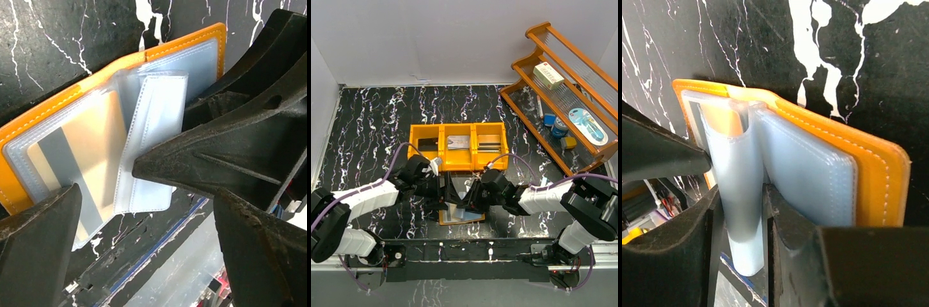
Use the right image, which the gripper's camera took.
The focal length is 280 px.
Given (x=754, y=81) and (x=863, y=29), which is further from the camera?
(x=754, y=81)

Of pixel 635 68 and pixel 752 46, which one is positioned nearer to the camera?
pixel 752 46

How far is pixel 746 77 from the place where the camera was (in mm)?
131

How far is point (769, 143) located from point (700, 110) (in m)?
0.059

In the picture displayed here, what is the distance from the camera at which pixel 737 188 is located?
125mm

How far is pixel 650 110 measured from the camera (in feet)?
0.884

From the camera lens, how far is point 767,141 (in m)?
0.120

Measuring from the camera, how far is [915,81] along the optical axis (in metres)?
0.077

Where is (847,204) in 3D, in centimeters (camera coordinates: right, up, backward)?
(2.3, -1.7, -9.2)

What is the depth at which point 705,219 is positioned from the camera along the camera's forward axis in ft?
0.336

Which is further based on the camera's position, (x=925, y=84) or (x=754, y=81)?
(x=754, y=81)

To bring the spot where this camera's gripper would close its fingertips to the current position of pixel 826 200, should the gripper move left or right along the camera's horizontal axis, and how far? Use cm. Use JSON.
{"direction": "right", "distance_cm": 3.6}

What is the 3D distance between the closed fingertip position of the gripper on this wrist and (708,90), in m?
0.059

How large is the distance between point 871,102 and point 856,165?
0.067 ft

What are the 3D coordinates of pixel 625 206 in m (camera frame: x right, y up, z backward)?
(-0.205, -0.072, -0.362)

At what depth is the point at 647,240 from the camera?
0.070 meters

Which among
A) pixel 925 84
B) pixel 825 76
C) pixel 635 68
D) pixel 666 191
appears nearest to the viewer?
pixel 925 84

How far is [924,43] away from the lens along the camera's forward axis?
72mm

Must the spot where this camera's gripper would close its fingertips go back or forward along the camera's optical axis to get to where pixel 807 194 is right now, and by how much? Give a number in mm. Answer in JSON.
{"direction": "back", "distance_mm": 41}

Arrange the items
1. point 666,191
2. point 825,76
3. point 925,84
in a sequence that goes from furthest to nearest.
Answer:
point 666,191, point 825,76, point 925,84

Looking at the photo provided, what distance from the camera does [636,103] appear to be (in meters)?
0.296

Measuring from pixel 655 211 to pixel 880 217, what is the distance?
38.4 centimetres

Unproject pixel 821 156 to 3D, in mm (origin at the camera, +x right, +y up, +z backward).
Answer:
(15, -1, -91)

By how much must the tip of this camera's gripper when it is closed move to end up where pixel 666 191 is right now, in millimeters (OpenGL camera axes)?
(-137, -36, -235)

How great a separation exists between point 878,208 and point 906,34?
0.163 ft

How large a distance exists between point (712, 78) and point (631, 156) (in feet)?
0.249

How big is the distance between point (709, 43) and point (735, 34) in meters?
0.025
